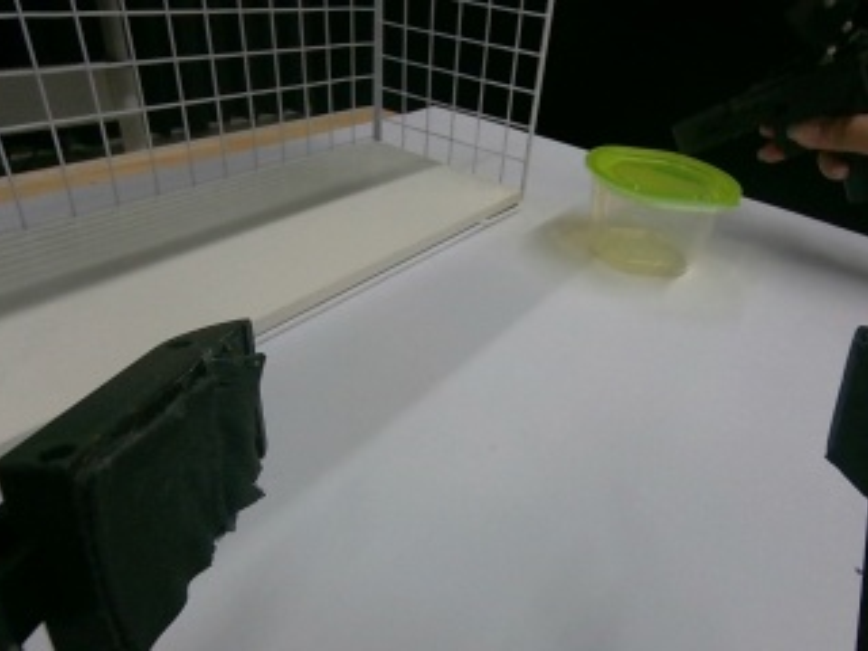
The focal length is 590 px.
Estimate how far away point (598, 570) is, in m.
0.206
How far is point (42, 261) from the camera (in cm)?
29.7
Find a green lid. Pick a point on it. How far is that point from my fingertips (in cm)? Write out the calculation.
Where the fingertips would meet: pixel (541, 365), depth ≈ 11.4 cm
Green lid: pixel (665, 180), depth ≈ 41.0 cm
Ahead = object depth - fingertip depth = 41.0 - 11.4 = 29.6 cm
Right of the fingertips ≈ 11.2 cm
Down from the fingertips ≈ -10.9 cm
Distance = sqrt(ahead^2 + right^2 + down^2) = sqrt(29.6^2 + 11.2^2 + (-10.9)^2) = 33.5 cm
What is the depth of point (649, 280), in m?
0.397
